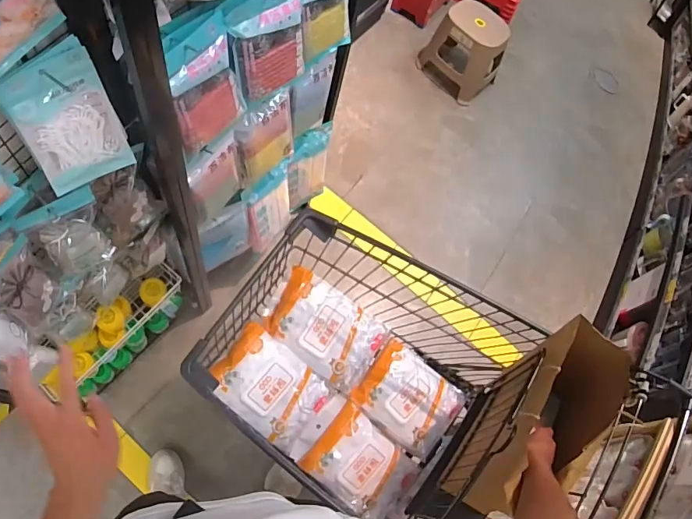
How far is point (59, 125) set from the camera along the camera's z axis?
1.623 ft

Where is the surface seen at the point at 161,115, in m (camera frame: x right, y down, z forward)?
(-0.234, -0.188, 0.569)

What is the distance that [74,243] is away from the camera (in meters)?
0.620

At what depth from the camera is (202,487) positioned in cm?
121.7

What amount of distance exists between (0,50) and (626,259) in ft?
6.777

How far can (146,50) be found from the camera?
1.492 feet

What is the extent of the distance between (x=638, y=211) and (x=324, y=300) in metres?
1.596

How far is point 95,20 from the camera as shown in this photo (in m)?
0.460

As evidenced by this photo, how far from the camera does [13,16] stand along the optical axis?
0.353 m

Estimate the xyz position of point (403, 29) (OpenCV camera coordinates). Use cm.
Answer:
(31.1, -100.8, 198.5)

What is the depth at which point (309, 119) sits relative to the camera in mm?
1081

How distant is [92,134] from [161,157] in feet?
0.488

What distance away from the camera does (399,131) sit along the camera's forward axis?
5.506ft

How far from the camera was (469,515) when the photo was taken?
0.771 meters

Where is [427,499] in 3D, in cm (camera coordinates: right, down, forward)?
(16.8, 40.9, 75.5)
